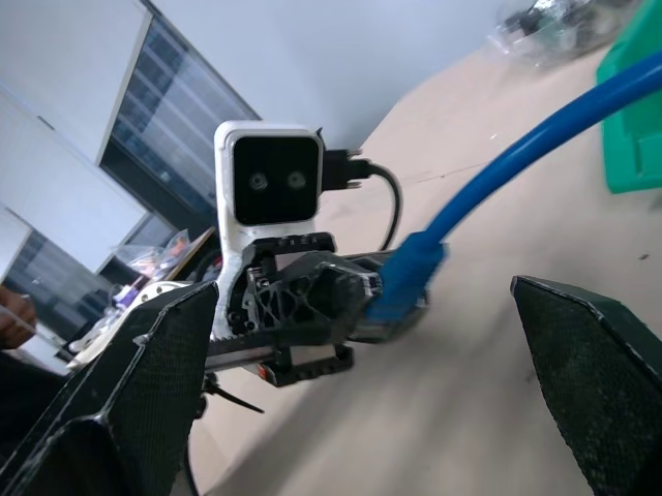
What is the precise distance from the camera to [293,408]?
0.324 metres

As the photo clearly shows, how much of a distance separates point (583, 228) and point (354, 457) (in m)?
0.190

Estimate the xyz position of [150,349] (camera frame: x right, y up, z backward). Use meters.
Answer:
(-0.029, -0.016, -0.067)

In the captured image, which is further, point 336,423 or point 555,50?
point 555,50

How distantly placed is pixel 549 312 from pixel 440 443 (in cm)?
14.5

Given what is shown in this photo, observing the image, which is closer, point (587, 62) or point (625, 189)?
point (625, 189)

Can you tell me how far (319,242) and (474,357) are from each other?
0.374 feet

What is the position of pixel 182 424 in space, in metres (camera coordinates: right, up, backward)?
(-0.028, -0.033, -0.078)

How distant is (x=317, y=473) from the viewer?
9.92 inches

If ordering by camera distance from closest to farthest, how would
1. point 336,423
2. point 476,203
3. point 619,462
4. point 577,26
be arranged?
point 619,462
point 476,203
point 336,423
point 577,26

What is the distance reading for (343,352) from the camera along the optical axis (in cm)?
18.1

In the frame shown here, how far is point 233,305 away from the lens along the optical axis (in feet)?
0.622

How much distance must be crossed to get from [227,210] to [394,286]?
0.392ft

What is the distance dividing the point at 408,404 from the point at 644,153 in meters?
0.181

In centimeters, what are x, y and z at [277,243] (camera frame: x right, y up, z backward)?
(-2.2, 0.3, -18.2)

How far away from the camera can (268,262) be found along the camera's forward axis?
0.178m

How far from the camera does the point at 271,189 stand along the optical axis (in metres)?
0.194

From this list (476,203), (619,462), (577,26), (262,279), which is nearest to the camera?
(619,462)

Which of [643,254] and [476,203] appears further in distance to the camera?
[643,254]

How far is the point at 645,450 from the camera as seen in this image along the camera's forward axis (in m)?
0.063

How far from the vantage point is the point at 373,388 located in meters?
0.270

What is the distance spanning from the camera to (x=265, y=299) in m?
0.164

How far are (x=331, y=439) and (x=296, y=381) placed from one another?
112mm
